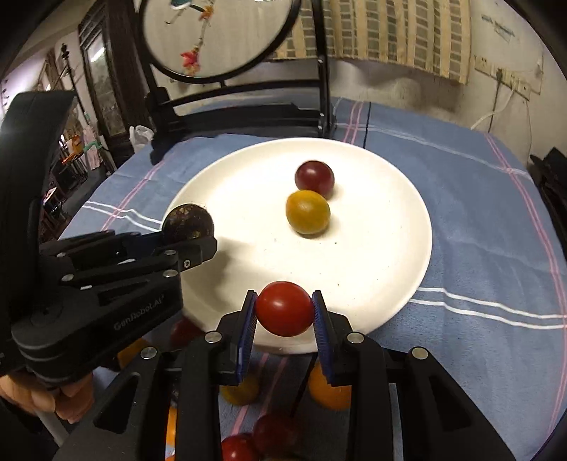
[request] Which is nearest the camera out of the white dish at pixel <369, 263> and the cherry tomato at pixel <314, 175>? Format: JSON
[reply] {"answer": "white dish"}
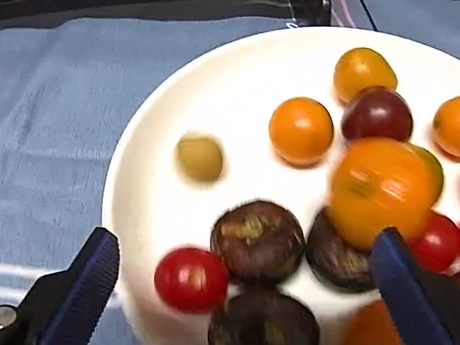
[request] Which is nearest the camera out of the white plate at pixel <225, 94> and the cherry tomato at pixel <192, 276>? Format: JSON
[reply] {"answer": "cherry tomato"}
